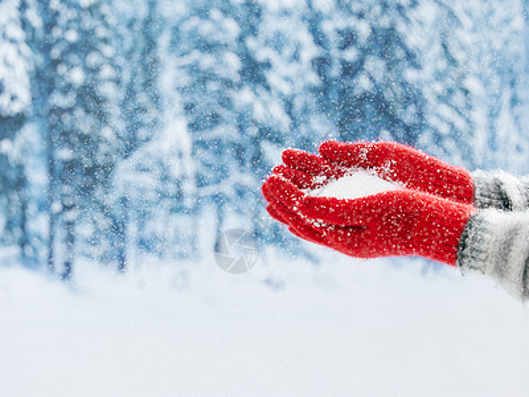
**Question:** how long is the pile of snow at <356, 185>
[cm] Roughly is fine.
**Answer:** roughly 10 cm

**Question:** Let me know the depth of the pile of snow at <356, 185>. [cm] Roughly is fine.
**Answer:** roughly 74 cm

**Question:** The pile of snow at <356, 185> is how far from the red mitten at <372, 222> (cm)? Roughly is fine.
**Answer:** roughly 9 cm

